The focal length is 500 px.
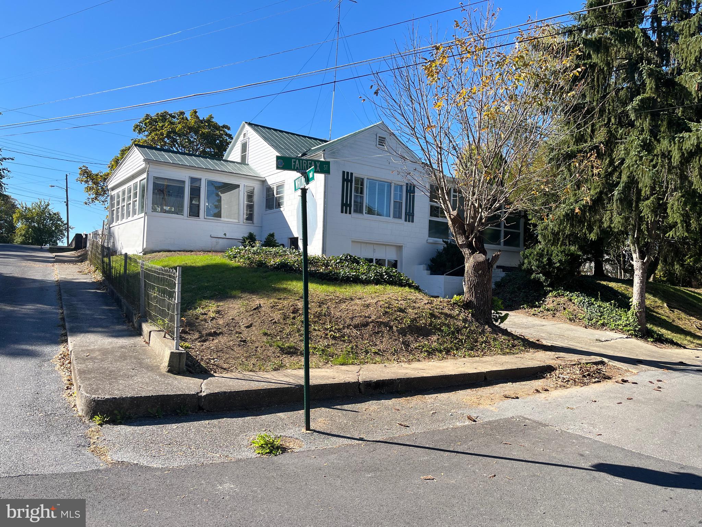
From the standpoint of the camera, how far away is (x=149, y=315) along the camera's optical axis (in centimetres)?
841

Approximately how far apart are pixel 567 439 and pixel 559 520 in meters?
2.07

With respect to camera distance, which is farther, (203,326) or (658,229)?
(658,229)

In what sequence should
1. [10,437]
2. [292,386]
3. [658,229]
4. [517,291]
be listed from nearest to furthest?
[10,437] → [292,386] → [658,229] → [517,291]

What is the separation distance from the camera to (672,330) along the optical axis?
16.7m

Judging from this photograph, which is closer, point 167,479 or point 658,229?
point 167,479

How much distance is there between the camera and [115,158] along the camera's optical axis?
32094 millimetres

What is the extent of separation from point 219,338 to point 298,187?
3.35m

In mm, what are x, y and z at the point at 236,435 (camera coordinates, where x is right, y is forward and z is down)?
(-1153, 5004, 1732)

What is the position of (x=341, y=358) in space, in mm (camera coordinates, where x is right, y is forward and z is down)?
(-158, 8070, 1532)

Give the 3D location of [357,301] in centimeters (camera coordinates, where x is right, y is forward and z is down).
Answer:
(14, 1026, 77)

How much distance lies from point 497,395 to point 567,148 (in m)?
9.38

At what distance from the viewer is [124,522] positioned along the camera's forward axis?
318 cm

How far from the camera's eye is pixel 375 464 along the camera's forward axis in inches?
174

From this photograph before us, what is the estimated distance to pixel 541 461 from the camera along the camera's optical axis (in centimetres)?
464

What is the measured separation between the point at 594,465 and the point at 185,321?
6275 millimetres

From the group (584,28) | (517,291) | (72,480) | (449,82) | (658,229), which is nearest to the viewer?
(72,480)

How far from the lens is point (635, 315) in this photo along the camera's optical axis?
14.6m

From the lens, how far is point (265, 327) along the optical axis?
27.6 feet

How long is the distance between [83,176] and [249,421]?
33.7 metres

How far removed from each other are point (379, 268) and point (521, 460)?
891 centimetres

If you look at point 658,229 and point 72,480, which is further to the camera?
point 658,229

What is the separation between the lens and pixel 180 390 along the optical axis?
5652mm
